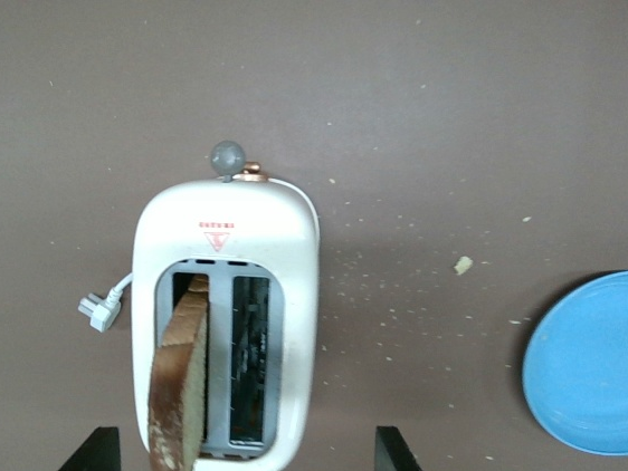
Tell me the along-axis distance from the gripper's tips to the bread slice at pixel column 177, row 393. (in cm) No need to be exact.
7 centimeters
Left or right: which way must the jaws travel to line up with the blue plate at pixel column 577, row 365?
right
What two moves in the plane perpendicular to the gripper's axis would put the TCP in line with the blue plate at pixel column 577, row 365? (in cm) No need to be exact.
right by 32 centimeters, down by 6 centimeters
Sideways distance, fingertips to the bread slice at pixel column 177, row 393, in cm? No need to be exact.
left by 4 centimeters
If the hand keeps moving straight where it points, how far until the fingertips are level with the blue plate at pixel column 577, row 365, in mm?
279 millimeters
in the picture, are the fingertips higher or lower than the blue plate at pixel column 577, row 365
lower
